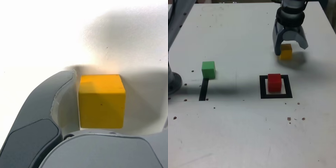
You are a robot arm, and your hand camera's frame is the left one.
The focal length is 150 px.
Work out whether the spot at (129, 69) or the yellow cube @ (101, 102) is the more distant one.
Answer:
the spot at (129, 69)
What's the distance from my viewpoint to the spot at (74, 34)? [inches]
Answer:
5.7 in
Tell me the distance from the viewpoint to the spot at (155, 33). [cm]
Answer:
14.0 cm
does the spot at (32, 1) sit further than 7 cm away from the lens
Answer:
yep
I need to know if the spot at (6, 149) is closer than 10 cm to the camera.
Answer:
yep
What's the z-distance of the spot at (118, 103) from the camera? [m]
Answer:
0.122 m
